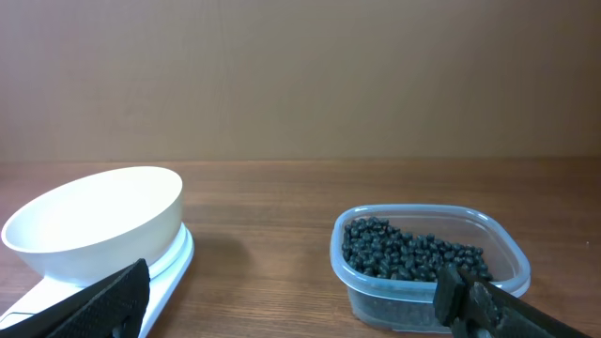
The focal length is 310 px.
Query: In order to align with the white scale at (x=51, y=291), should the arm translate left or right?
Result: left
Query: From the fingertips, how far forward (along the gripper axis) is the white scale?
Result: 0.162 meters
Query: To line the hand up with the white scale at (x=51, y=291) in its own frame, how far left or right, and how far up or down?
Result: 0.261 meters left, then 0.179 meters down
